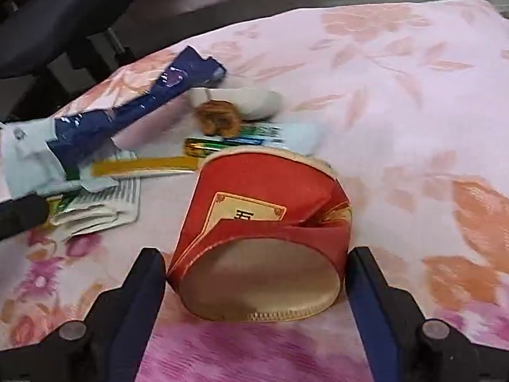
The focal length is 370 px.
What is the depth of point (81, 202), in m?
0.181
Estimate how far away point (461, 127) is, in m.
0.150
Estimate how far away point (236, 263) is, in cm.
10.6
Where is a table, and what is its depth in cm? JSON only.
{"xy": [469, 117], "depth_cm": 15.1}
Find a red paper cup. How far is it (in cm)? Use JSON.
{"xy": [263, 239], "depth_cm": 10.2}
